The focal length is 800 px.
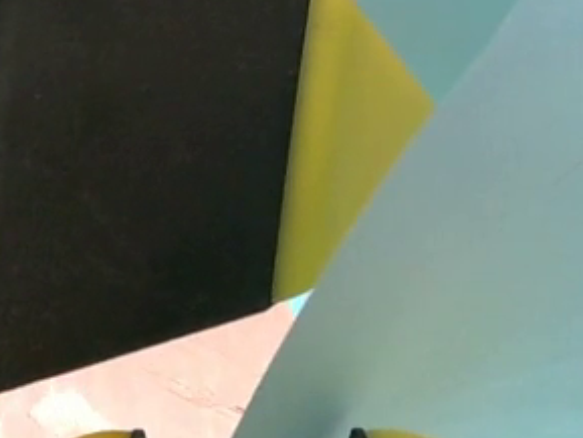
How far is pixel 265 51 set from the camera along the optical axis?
0.08 m

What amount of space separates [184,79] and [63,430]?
0.521ft

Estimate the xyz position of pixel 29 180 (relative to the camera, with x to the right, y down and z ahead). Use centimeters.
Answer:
(-2.6, -0.4, 7.7)

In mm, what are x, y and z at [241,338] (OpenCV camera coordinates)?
(-11, 26, 176)

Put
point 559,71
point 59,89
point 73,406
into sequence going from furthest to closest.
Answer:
point 73,406 > point 559,71 > point 59,89

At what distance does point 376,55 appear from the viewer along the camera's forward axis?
9.3 centimetres

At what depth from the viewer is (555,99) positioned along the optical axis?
13.0cm

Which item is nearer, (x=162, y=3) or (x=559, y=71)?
(x=162, y=3)

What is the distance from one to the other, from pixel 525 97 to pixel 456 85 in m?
0.01

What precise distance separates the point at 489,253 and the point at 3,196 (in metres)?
0.08

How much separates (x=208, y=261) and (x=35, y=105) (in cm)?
2.4

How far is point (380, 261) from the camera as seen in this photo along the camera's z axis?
11.4 cm

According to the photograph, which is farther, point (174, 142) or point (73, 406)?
point (73, 406)

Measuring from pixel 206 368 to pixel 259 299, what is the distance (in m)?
0.10

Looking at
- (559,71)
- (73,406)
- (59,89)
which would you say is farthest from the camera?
(73,406)

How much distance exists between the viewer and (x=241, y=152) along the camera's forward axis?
0.08 meters

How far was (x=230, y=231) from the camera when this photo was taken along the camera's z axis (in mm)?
86

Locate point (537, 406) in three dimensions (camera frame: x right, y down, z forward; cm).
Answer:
(3.9, 3.0, 13.2)

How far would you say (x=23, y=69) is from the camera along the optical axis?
0.245ft

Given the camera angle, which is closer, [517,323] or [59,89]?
[59,89]

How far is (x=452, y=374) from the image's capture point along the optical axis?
13.2 cm

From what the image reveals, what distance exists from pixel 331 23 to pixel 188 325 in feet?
0.12

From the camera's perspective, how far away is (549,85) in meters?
0.13
